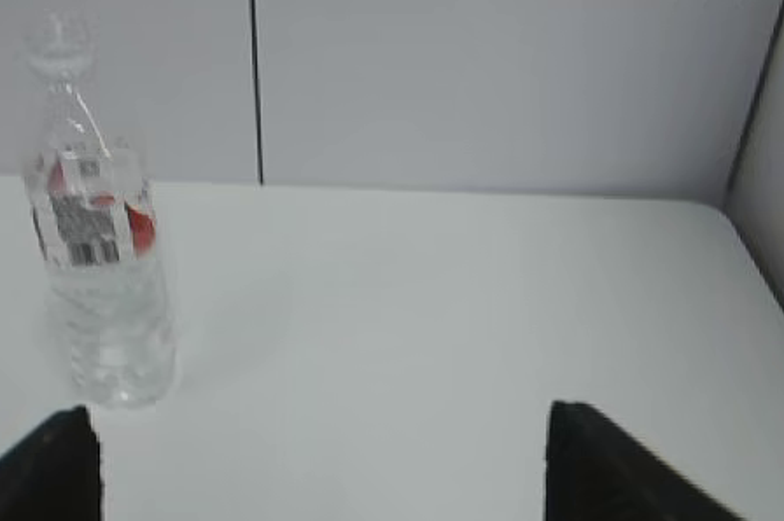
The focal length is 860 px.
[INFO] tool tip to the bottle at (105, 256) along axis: 0.332 meters
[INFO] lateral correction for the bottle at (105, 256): Left
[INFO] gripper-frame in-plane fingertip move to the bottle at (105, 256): Left: 0.109 meters; down: 0.105 meters
